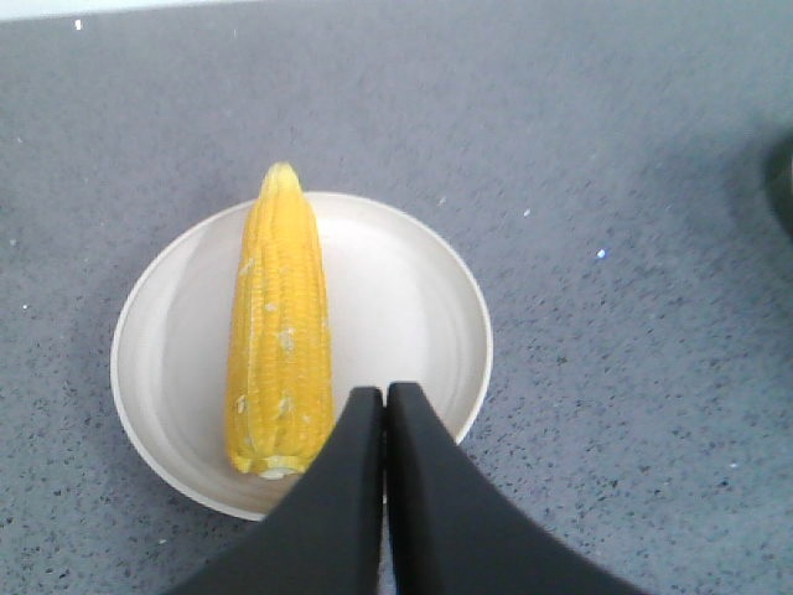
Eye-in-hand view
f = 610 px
Looking at the picture, what's the actual width of the cob? [cm]
4.7
From the camera, how far is the white plate? [cm]
35.6
